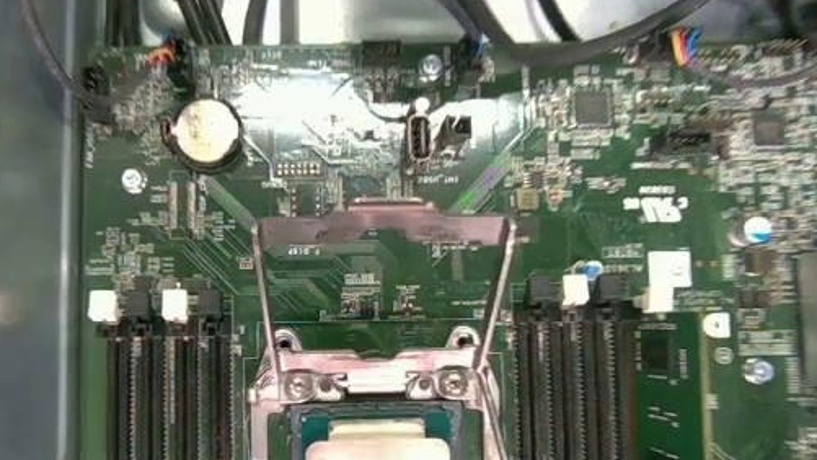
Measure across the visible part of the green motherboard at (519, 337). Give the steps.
Actual size ≈ 22.5 cm
Endpoints: (82, 337), (801, 337)
Size in the image = 801 - 82 = 719 px
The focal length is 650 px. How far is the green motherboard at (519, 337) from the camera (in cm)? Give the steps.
Depth = focal length * actual size / size in the image = 650 * 22.5 / 719 = 20.3 cm
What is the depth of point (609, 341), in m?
0.197
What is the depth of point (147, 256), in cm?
20.1
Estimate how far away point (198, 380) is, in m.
0.196
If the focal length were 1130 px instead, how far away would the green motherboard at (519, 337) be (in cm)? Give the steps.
Depth = focal length * actual size / size in the image = 1130 * 22.5 / 719 = 35.4 cm
